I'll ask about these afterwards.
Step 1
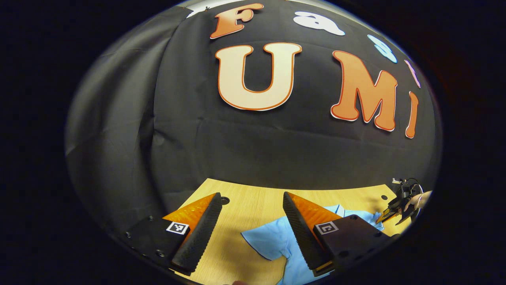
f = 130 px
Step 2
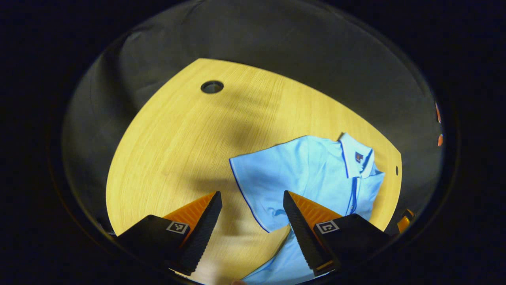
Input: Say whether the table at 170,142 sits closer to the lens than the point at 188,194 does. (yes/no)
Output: No
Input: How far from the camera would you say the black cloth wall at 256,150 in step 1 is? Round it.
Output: 51 centimeters
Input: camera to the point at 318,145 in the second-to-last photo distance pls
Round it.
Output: 43 centimeters
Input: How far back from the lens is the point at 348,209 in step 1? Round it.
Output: 34 centimeters
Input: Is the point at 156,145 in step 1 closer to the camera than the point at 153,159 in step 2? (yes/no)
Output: No
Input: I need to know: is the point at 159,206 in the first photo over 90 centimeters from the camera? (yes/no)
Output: No
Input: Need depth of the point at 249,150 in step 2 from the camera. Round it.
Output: 23 centimeters
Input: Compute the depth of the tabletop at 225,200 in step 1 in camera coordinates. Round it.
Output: 48 centimeters
